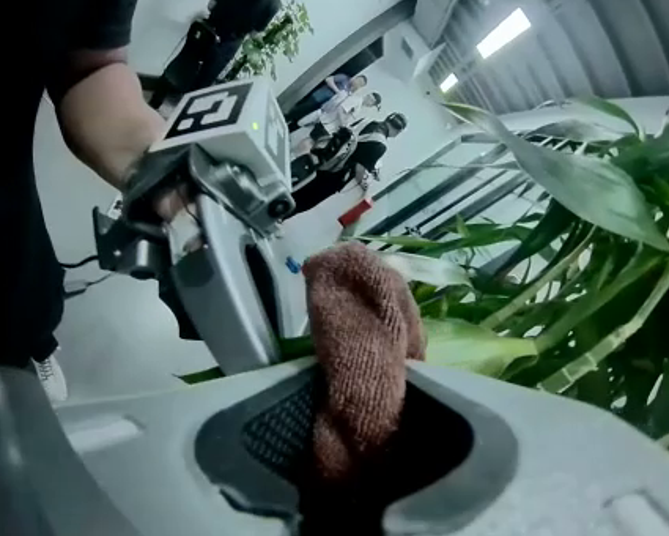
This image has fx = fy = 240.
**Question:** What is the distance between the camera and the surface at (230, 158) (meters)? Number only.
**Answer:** 0.124

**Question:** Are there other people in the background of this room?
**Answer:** Yes, a few people can be seen in the background.

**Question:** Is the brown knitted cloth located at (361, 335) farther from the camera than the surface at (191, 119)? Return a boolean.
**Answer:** false

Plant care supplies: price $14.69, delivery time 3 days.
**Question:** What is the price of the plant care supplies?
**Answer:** The plant care supplies cost $14.69.

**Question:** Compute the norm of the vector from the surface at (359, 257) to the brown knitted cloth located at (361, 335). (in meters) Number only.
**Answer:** 0.031

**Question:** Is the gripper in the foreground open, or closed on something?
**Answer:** Closed on a cloth

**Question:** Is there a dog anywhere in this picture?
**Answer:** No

